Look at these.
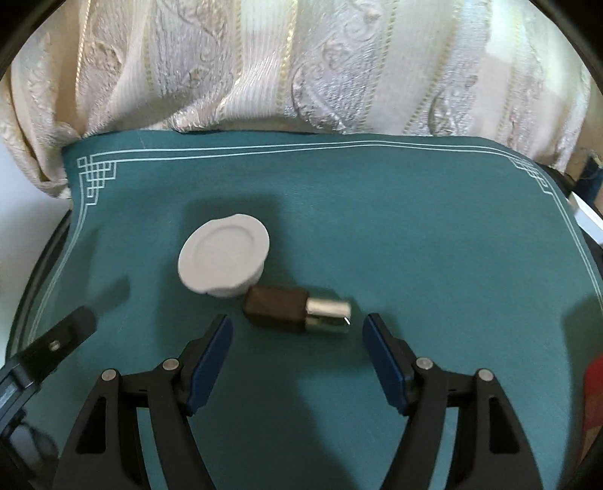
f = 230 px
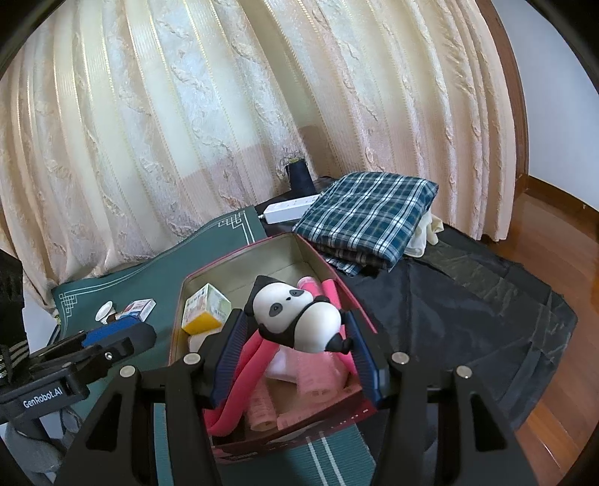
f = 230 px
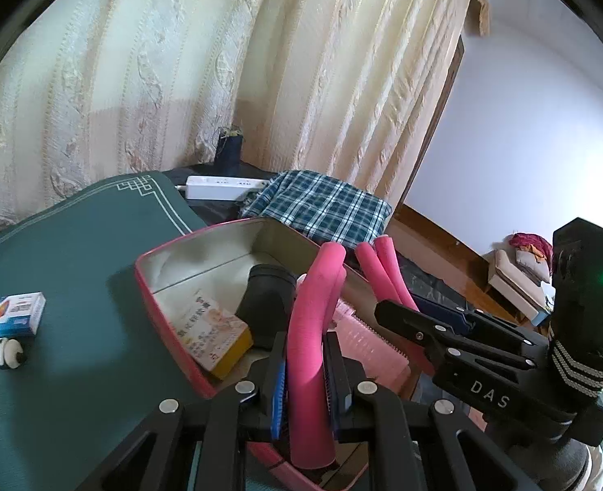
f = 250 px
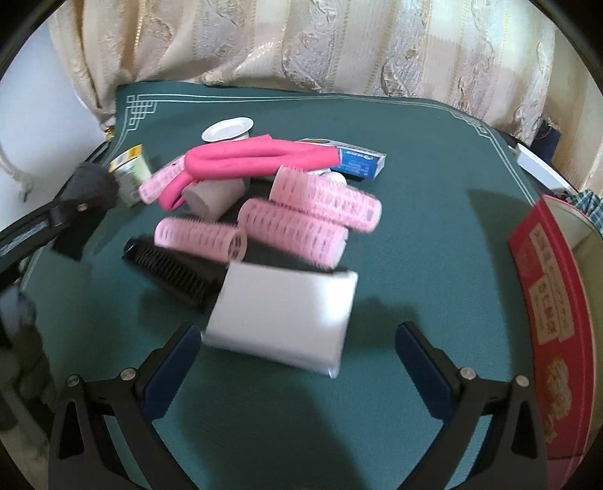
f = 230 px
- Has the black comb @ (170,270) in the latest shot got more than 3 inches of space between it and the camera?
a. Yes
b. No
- a. Yes
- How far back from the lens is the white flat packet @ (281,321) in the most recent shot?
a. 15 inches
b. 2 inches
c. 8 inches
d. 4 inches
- d. 4 inches
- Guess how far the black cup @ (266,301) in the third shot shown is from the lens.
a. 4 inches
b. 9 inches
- b. 9 inches
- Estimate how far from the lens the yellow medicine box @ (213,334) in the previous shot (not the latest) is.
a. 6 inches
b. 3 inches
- a. 6 inches
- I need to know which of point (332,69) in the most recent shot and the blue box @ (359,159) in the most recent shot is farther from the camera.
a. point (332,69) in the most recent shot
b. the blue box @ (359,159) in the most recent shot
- a. point (332,69) in the most recent shot
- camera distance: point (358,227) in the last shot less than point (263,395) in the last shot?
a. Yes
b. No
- b. No
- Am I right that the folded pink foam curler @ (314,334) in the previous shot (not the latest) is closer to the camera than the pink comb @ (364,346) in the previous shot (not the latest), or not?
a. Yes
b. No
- a. Yes
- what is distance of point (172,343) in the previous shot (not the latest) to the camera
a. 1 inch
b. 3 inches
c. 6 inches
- c. 6 inches
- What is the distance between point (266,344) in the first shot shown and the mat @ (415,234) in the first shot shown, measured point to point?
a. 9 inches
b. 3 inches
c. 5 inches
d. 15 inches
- c. 5 inches
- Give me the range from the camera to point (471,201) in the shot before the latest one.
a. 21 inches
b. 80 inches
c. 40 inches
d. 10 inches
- b. 80 inches
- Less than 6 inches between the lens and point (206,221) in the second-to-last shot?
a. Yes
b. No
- b. No
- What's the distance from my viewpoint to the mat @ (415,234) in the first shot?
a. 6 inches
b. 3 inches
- a. 6 inches
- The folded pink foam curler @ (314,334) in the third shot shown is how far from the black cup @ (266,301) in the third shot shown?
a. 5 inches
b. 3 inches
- a. 5 inches
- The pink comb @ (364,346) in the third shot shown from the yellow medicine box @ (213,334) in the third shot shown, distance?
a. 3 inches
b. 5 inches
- b. 5 inches
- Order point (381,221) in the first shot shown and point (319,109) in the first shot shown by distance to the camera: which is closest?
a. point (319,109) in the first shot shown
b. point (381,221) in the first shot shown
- b. point (381,221) in the first shot shown
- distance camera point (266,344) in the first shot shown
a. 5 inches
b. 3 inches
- a. 5 inches
